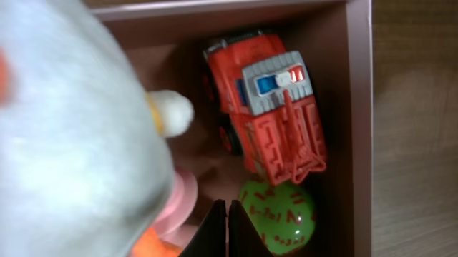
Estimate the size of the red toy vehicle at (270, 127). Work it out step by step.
Real span ~ 9.8 cm
Edges: (244, 34), (285, 180)
Span in pixels = sqrt((285 - 244)**2 + (180 - 34)**2) = 152 px
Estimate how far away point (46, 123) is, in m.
0.062
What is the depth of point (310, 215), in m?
0.167
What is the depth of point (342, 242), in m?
0.175
